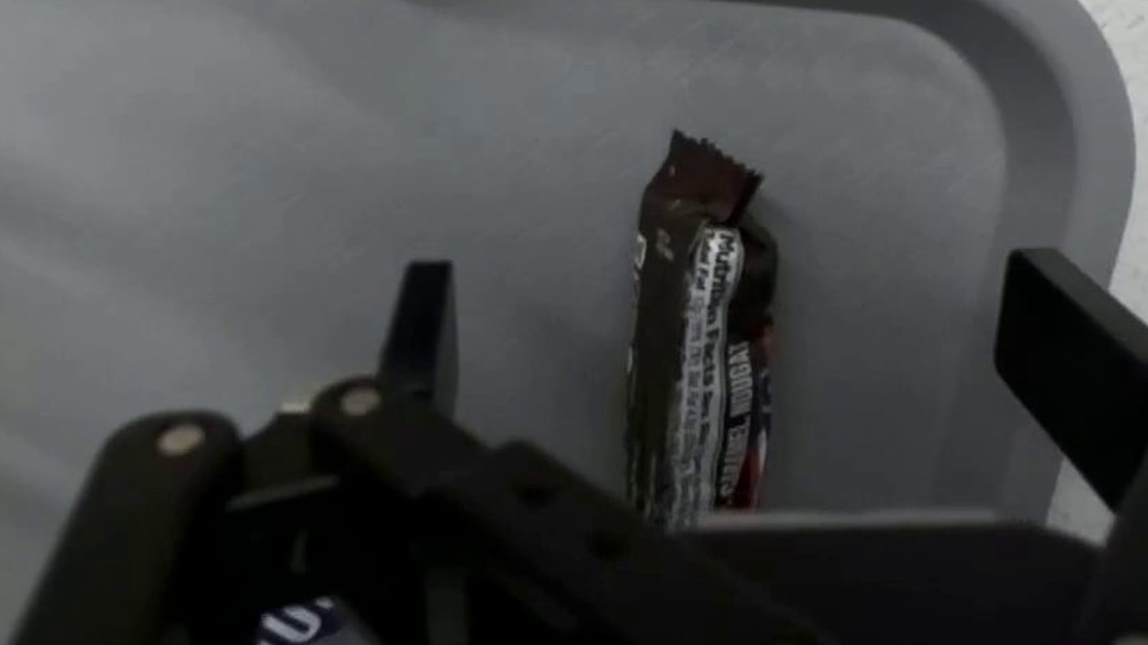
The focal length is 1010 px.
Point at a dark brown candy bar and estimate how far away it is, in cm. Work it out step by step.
Pixel: (703, 348)
Opposite edges: (632, 327), (770, 334)
Size in the image = sqrt((770 - 632)**2 + (334 - 327)**2) = 138 px
Actual size ~ 2.9 cm
Distance from the camera = focal length * actual size / size in the image = 1010 * 2.9 / 138 = 21.2 cm
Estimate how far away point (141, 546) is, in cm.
9.1
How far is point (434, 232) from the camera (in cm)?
22.7
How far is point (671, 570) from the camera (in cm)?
7.9
